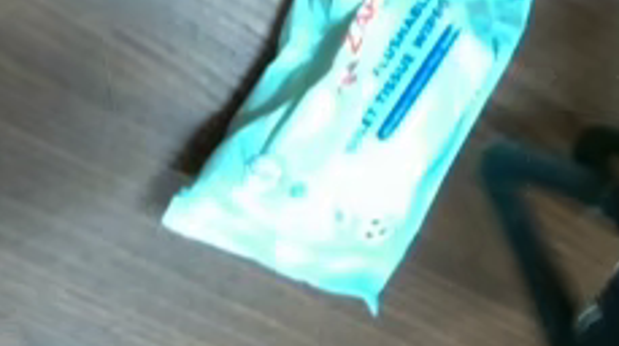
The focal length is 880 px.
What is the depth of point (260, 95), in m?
0.282
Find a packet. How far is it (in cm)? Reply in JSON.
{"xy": [309, 198], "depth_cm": 27.5}
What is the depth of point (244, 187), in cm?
27.1
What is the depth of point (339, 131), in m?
0.271
